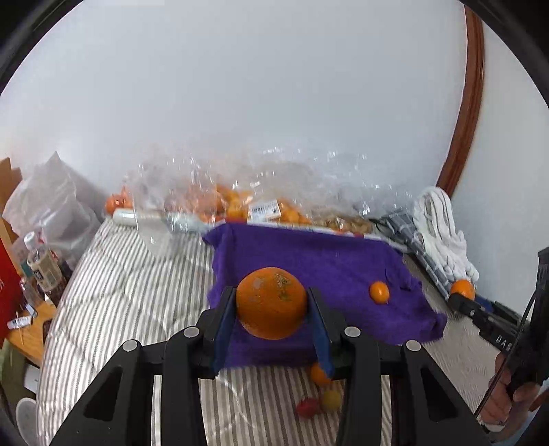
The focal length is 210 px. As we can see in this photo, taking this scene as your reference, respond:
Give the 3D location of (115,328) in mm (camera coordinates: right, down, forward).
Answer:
(-183, 106, 179)

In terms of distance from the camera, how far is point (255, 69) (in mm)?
314

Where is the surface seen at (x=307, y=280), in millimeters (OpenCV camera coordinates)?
(53, 64, 309)

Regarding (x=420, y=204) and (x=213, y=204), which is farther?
(x=420, y=204)

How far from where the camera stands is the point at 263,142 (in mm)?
407

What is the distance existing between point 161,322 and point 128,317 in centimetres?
4.5

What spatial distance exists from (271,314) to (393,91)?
57.2 centimetres

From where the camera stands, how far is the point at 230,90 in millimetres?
334

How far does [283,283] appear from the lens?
4.31 inches

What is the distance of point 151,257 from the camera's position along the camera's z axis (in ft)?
0.921

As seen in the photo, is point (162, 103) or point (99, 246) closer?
point (99, 246)

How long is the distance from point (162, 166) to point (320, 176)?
313 mm

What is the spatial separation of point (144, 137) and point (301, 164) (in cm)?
34.2

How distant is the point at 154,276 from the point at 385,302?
0.346 m

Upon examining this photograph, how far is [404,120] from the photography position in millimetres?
417

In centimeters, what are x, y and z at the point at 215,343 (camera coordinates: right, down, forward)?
(-2.2, 4.1, 7.2)

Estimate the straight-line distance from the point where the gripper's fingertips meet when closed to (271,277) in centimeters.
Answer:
2.3

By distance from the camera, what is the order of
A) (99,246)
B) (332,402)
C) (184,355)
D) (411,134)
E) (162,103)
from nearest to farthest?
(184,355) < (332,402) < (99,246) < (162,103) < (411,134)

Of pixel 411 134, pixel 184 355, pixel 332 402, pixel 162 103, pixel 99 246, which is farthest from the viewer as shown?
pixel 411 134

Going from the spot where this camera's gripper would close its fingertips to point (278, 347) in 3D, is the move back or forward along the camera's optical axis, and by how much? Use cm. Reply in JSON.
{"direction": "forward", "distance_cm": 5.4}

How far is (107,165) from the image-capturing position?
1.181 feet

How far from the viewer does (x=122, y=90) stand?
0.270 meters

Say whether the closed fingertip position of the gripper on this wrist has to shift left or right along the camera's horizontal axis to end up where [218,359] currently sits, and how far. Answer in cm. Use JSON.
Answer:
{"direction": "left", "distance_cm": 2.0}

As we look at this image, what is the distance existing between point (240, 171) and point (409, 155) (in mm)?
485

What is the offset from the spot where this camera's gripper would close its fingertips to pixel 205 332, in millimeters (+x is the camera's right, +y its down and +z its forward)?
(-27, 4, -54)

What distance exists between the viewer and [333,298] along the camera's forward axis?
292mm

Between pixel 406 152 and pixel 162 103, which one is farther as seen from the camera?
pixel 406 152
